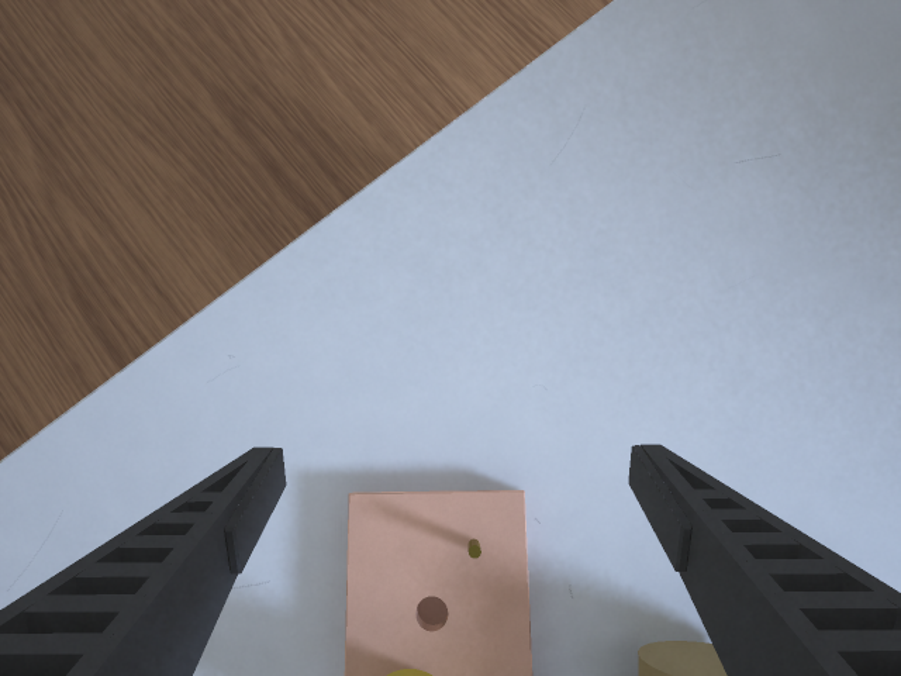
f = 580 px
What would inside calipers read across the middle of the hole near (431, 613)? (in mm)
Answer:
12 mm
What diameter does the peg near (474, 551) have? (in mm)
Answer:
4 mm
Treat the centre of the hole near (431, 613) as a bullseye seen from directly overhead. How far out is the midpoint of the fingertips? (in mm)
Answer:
54 mm
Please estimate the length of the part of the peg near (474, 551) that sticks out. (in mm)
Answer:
19 mm
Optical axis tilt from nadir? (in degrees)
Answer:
13 deg
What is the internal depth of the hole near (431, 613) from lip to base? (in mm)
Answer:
9 mm
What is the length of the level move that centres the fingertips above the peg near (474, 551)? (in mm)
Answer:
29 mm
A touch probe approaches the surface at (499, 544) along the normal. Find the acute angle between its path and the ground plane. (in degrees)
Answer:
90 deg
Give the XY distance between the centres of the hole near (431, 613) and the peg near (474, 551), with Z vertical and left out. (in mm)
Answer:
29 mm
